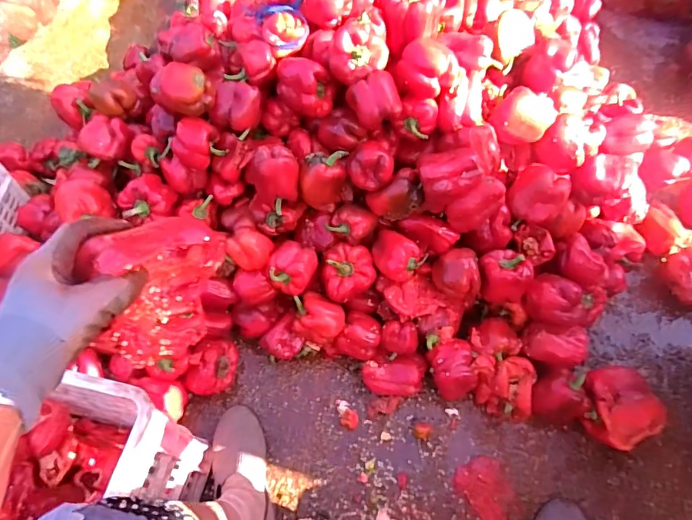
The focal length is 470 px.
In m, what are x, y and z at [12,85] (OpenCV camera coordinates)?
(-0.973, -0.508, 1.367)

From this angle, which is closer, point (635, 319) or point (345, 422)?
point (345, 422)

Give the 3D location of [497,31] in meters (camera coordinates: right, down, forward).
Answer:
(0.275, -0.413, 0.849)

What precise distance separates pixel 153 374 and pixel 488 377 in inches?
22.89

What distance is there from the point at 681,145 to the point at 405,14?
78.4 centimetres

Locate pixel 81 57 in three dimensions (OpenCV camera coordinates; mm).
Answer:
(-832, -634, 1474)

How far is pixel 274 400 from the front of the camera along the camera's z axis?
857mm

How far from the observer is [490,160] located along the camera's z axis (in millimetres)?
826

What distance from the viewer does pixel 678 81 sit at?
52.02 inches

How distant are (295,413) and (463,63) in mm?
692

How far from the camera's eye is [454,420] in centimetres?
83.4

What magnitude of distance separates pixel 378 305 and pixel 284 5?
1.908 feet

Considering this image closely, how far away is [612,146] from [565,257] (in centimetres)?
27.6

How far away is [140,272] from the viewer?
366 mm

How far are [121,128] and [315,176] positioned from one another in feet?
1.401

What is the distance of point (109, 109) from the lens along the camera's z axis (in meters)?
0.951

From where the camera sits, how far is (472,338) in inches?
33.07

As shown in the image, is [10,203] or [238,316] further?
[10,203]

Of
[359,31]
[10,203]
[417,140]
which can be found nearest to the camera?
[359,31]

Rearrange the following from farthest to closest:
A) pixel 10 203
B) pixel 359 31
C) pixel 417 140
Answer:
1. pixel 10 203
2. pixel 417 140
3. pixel 359 31

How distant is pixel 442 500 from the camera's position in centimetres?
76.7

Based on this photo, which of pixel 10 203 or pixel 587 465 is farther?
pixel 10 203

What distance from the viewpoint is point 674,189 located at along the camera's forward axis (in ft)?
3.662
